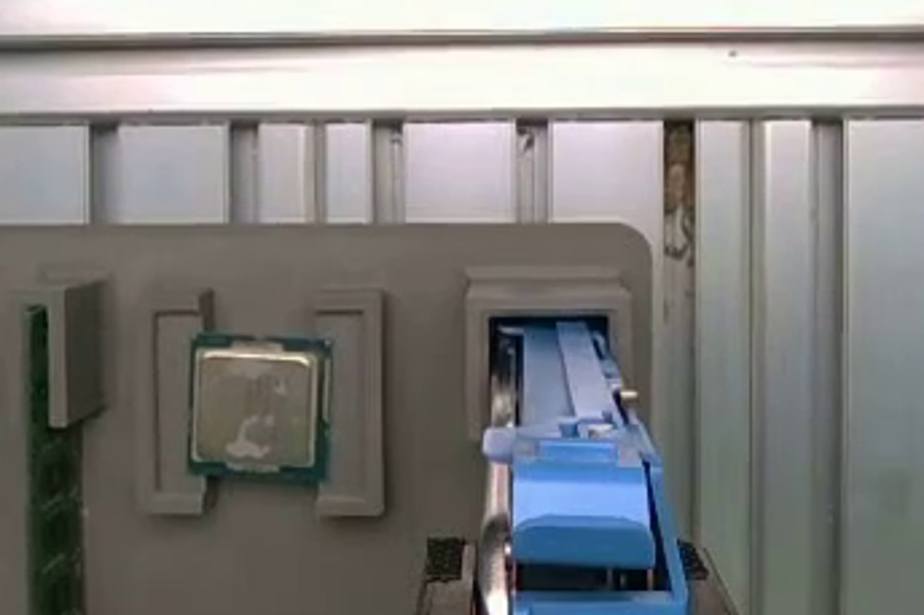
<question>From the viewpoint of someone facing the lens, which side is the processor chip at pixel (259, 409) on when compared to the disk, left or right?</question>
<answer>Right</answer>
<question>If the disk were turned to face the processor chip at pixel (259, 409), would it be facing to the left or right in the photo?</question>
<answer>Left</answer>
